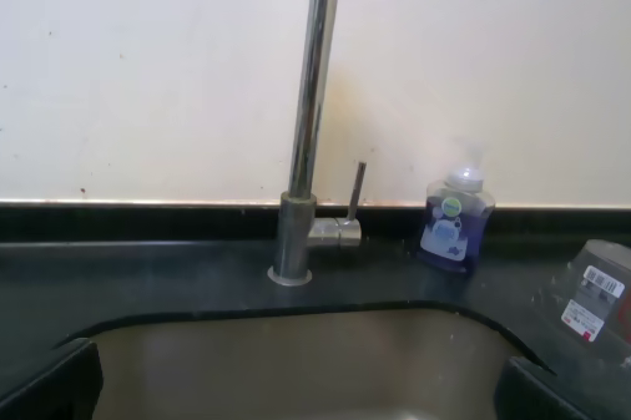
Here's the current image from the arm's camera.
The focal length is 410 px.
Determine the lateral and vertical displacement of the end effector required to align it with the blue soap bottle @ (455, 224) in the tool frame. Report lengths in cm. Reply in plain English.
The alignment correction needed for the blue soap bottle @ (455, 224) in the gripper's frame is 18.4 centimetres to the right and 15.7 centimetres down.

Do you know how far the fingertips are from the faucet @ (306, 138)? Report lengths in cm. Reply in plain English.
The distance separating the faucet @ (306, 138) from the fingertips is 30.7 centimetres.

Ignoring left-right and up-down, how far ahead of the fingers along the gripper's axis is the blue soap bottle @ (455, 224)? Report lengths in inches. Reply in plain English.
The fingertips would draw level with the blue soap bottle @ (455, 224) after a forward move of 14.4 inches.

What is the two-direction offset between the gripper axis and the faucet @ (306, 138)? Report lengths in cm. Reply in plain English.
To line the gripper up with the faucet @ (306, 138) in its own frame, it should move 0.2 centimetres to the right and 3.4 centimetres down.

